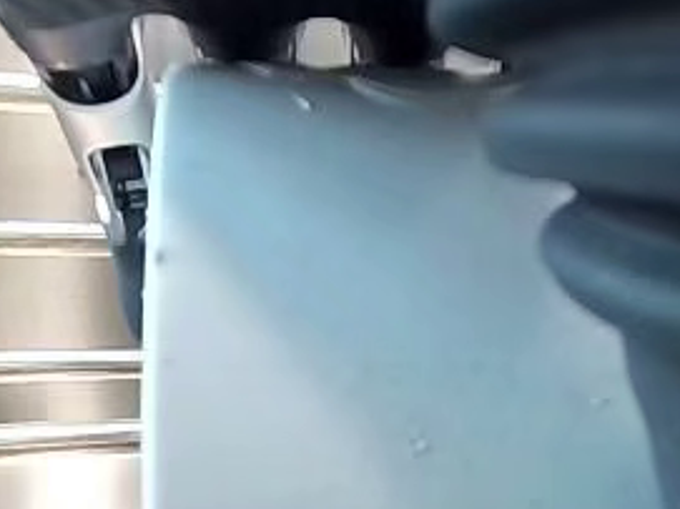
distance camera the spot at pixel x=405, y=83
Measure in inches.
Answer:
The camera is 3.4 in from the spot at pixel x=405, y=83.
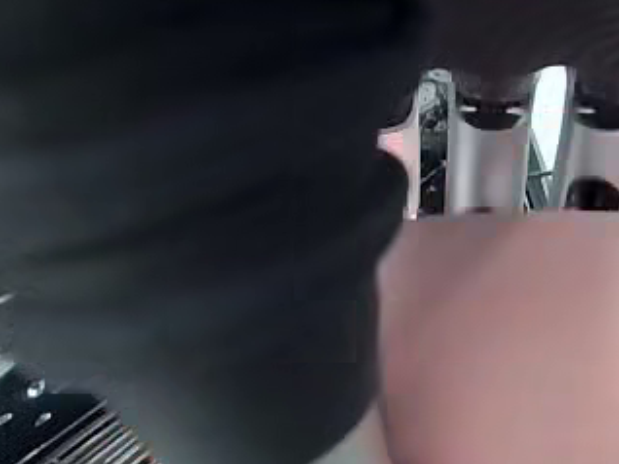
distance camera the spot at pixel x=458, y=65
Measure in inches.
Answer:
The camera is 3.6 in from the spot at pixel x=458, y=65.
